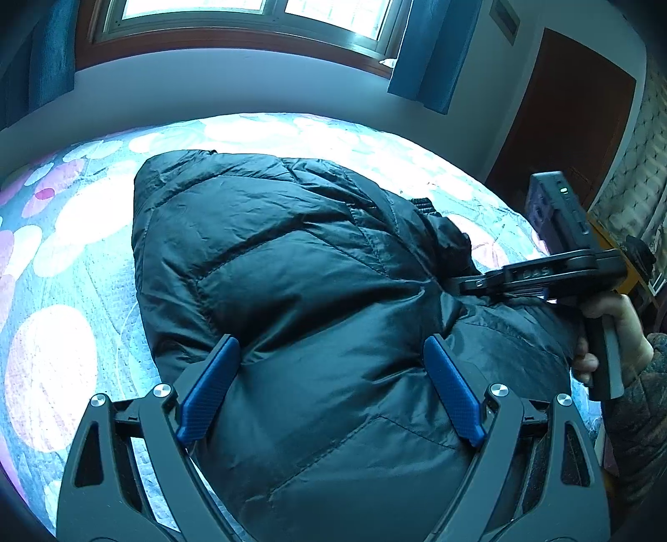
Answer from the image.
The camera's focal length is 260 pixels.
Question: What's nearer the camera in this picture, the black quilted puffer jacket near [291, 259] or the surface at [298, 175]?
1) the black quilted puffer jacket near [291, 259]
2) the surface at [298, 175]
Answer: 1

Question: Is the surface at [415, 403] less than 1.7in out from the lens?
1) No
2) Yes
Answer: 1

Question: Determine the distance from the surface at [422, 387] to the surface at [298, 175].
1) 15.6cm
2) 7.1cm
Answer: 1

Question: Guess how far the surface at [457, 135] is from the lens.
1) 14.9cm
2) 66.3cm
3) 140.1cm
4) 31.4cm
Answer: 3

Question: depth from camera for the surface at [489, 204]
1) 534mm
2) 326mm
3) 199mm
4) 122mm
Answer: 1

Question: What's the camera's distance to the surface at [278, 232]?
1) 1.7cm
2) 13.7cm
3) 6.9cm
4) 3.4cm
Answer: 2

